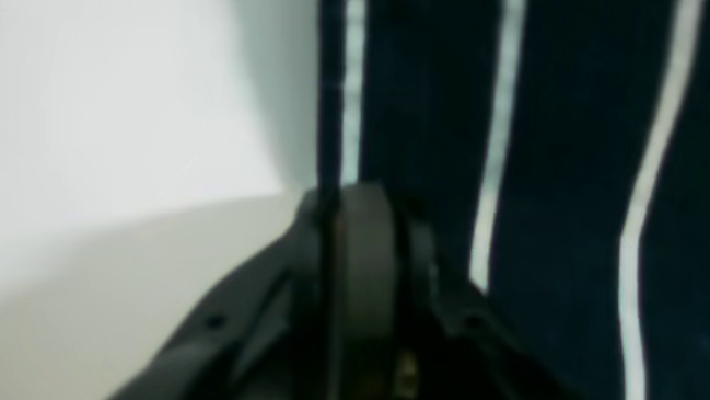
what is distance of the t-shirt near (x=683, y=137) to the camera 142 mm
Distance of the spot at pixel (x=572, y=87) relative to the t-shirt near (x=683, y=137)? 30 mm
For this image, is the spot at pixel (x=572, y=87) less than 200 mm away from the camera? yep
